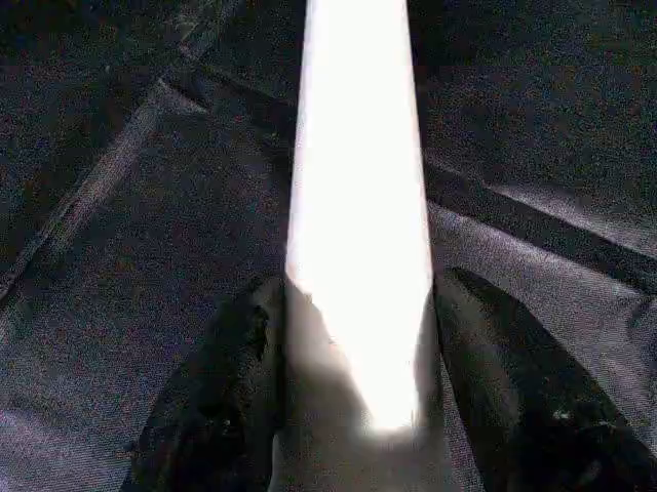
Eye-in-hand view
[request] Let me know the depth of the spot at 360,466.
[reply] Approx. 80 mm
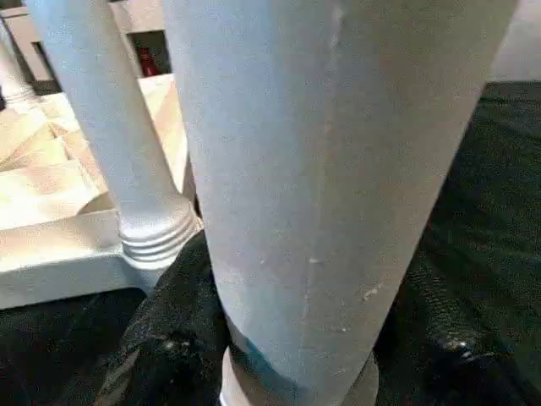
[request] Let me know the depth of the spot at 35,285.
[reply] Approx. 228 mm
